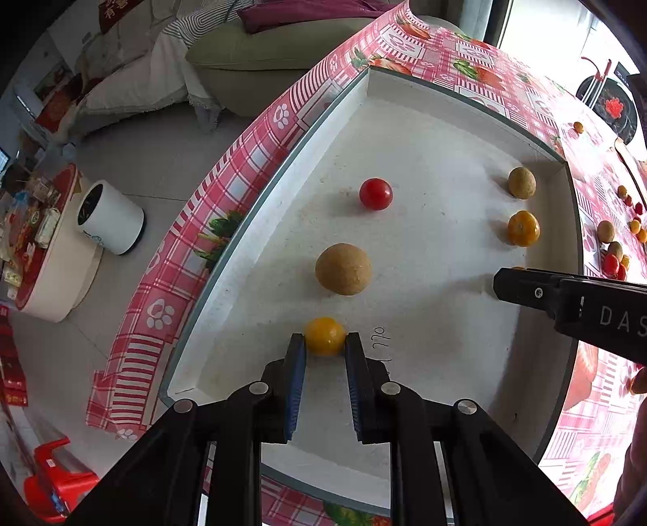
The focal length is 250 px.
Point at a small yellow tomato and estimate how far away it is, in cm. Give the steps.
Pixel: (324, 336)
Edges: (304, 336), (345, 336)
Size in pixels = 345 - 304 = 41 px
Real size ≈ 2.0 cm
Depth = focal length * real size / size in pixels = 250 * 2.0 / 41 = 12.2 cm
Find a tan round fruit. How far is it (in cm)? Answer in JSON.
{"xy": [343, 268], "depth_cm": 11.8}
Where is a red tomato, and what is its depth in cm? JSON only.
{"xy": [375, 194], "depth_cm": 13.8}
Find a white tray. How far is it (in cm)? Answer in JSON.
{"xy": [445, 134], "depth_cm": 17.5}
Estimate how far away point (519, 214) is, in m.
0.129
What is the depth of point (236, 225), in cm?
14.6
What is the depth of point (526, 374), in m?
0.116
